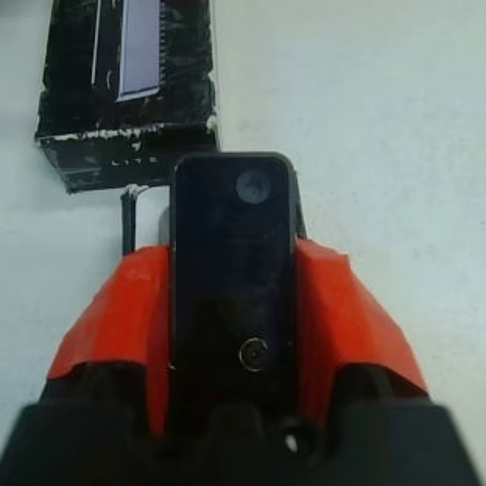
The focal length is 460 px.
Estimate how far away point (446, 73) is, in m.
0.164
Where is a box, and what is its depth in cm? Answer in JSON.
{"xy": [128, 103], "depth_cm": 13.8}
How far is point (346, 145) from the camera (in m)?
0.155
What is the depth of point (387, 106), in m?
0.160
